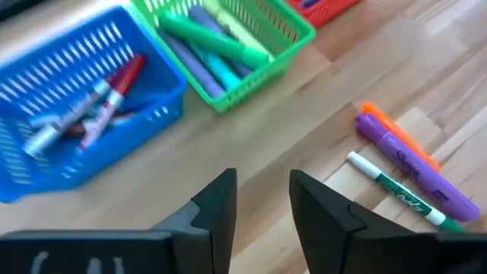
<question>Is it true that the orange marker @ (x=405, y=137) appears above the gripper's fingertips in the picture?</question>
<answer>yes</answer>
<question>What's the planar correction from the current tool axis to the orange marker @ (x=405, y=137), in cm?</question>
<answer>right 14.0 centimeters, down 2.1 centimeters</answer>
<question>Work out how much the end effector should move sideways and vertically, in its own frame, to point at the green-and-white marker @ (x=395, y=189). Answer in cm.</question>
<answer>right 12.2 centimeters, down 6.0 centimeters</answer>
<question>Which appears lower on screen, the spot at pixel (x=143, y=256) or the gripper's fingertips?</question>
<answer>the spot at pixel (x=143, y=256)</answer>
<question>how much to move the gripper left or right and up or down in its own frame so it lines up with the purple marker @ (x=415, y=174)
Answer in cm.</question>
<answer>right 14.1 centimeters, down 4.8 centimeters</answer>
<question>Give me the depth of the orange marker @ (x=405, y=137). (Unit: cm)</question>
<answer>22.9 centimeters</answer>
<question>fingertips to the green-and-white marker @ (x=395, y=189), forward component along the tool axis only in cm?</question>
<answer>9.2 centimeters</answer>
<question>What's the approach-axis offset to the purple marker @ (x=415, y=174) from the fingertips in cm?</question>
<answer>9.8 centimeters</answer>
